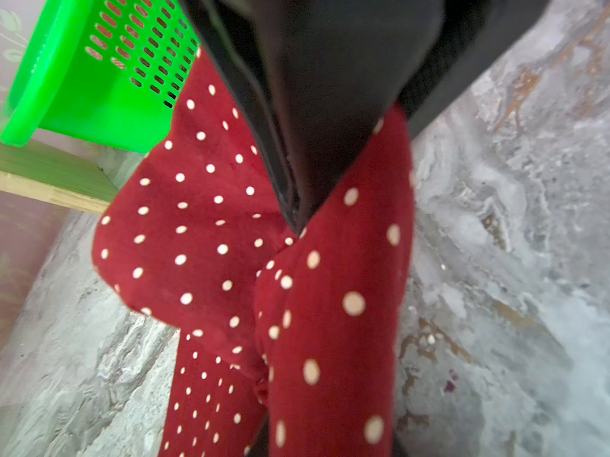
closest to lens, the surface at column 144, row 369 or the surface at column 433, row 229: surface at column 433, row 229
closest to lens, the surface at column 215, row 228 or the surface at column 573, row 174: surface at column 573, row 174
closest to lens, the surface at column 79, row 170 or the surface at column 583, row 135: surface at column 583, row 135
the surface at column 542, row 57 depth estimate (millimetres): 90
